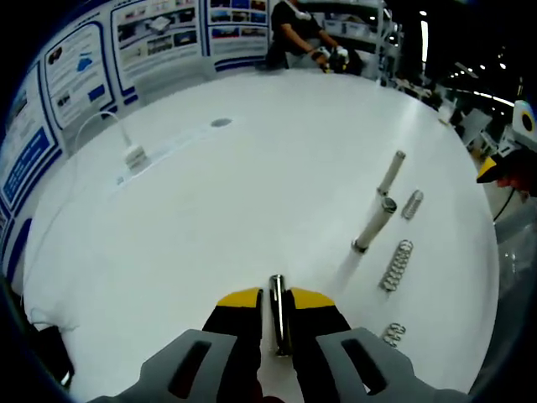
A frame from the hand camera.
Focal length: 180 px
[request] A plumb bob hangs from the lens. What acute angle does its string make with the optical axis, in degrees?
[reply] Around 41°
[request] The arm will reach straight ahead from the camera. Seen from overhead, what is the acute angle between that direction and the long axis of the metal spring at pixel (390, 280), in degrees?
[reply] Around 43°
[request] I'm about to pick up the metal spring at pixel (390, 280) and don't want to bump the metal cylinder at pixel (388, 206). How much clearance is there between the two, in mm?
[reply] Around 25 millimetres
